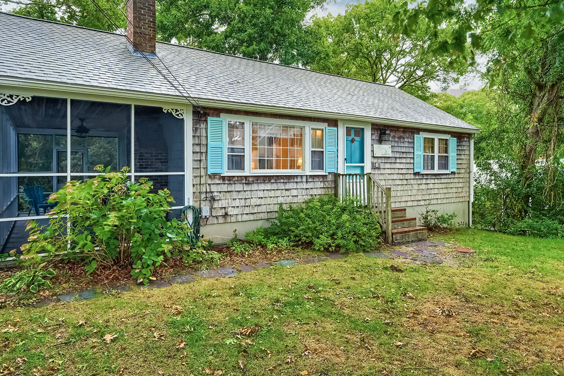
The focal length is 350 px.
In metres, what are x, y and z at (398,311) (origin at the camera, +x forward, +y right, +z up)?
(4.09, 1.37, -1.44)

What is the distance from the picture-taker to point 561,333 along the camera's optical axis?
359 cm

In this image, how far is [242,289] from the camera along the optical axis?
4756 millimetres

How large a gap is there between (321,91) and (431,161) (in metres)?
4.08

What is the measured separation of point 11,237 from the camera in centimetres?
738

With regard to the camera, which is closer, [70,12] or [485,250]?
[485,250]

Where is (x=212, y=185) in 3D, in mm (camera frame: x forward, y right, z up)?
(7079, -1398, 61)

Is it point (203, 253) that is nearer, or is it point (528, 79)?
point (203, 253)

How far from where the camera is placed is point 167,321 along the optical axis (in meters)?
3.77

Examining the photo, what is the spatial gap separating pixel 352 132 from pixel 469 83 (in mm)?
8302

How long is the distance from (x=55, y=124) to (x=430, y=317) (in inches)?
393

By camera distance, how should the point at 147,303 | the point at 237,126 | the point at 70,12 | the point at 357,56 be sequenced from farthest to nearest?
the point at 357,56 > the point at 70,12 > the point at 237,126 > the point at 147,303

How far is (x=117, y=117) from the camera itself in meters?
8.88

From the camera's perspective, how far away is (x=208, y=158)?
6.95 m

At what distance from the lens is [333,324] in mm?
3725

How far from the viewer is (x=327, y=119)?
28.0ft

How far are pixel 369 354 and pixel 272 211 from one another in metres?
4.98

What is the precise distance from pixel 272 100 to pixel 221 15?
483 inches

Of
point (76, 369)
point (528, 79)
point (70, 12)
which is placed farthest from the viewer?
point (70, 12)

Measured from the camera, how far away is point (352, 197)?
8227mm

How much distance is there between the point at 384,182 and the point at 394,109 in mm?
2577

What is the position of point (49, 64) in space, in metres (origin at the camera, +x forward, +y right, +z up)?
(6.00, -3.96, 2.11)

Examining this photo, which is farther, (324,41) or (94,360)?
(324,41)
